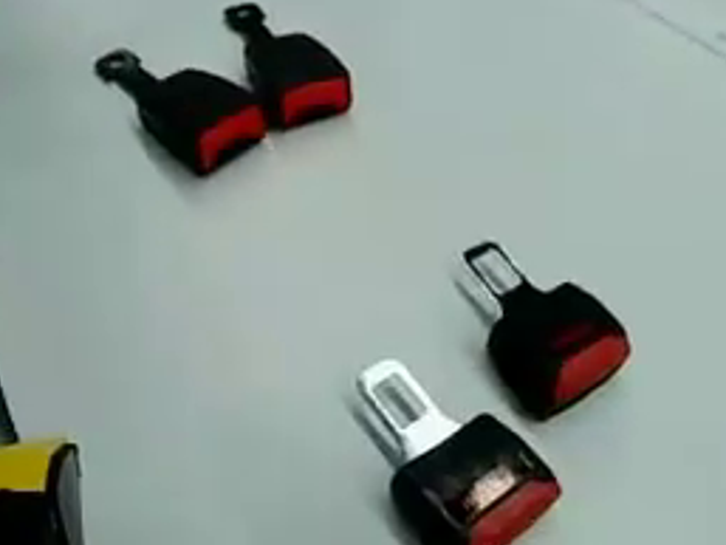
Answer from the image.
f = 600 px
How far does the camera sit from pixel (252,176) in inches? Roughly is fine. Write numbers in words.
Thirteen inches.

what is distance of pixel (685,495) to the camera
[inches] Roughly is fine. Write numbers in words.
Nine inches.

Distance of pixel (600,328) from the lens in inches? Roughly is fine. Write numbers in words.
Ten inches.

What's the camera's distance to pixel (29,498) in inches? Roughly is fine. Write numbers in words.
Three inches.

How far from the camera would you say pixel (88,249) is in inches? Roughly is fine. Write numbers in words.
Twelve inches.

